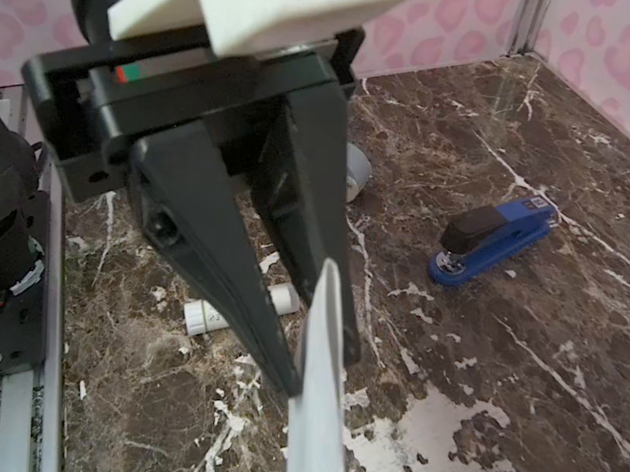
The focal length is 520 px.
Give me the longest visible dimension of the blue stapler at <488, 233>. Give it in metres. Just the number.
0.143
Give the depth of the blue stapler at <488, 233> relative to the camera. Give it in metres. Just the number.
0.491
